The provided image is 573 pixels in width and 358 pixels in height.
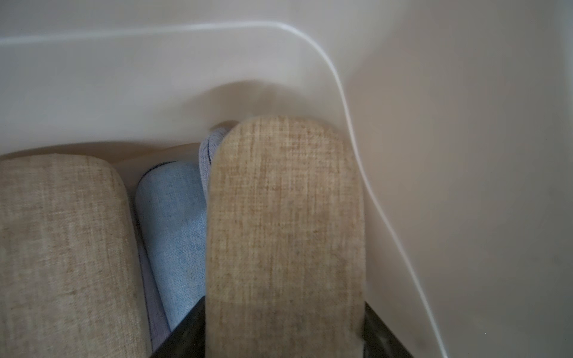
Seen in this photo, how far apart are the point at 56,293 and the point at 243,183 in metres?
0.105

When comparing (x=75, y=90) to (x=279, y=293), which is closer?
(x=75, y=90)

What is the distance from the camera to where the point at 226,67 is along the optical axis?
0.065 m

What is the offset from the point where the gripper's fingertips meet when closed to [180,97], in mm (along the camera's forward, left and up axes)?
(-36, 29, 76)

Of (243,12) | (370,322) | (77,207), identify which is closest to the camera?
(243,12)

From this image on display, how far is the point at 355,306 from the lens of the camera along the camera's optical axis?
0.253 ft

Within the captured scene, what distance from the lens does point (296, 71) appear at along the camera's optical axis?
0.067 m

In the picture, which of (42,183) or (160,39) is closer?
(160,39)

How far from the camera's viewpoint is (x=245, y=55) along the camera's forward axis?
62 mm

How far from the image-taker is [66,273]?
96 mm

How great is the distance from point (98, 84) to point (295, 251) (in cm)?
8.4

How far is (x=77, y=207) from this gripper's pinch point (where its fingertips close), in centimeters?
10.8

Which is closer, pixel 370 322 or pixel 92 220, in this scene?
pixel 370 322

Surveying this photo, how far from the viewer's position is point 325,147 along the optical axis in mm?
77

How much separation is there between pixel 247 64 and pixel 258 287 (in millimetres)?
73

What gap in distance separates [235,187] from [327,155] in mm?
37

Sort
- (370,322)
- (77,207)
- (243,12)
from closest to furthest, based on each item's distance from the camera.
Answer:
(243,12)
(370,322)
(77,207)

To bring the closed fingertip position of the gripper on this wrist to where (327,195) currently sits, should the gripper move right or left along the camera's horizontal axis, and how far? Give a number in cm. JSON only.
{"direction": "right", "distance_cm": 1.9}

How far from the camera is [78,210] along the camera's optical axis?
0.324 feet

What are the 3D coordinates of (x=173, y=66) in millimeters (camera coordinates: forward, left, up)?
(62, 32, 35)

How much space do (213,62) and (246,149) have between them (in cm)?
2.8

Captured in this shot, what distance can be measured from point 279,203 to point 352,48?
0.051m

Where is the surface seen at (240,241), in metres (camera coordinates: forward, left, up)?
(0.075, 0.014, -0.018)

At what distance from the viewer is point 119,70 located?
6.1 centimetres

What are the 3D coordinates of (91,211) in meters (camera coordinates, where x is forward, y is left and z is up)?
(0.102, 0.094, -0.010)

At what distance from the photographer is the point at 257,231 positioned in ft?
0.249
